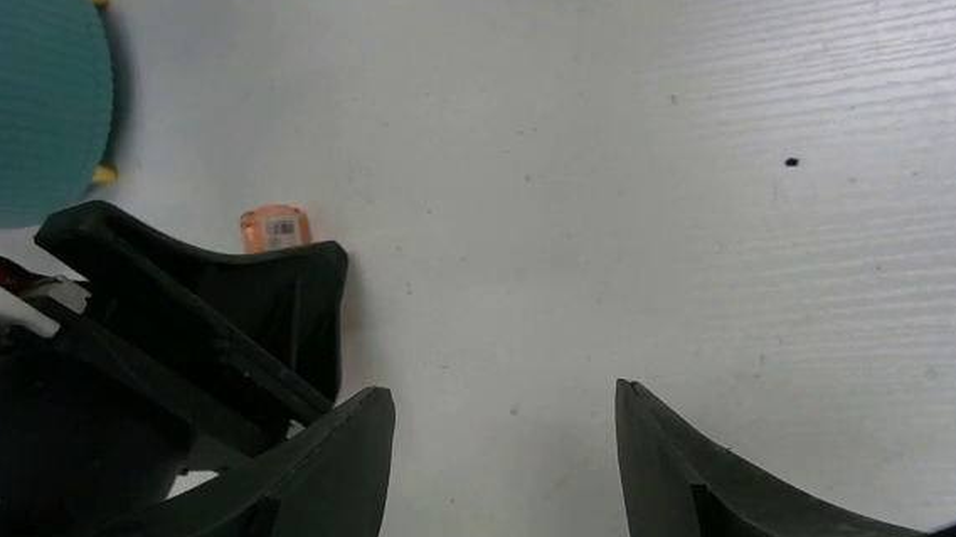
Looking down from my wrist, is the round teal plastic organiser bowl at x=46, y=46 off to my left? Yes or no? yes
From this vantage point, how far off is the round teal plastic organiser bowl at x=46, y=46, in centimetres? 28.7 cm
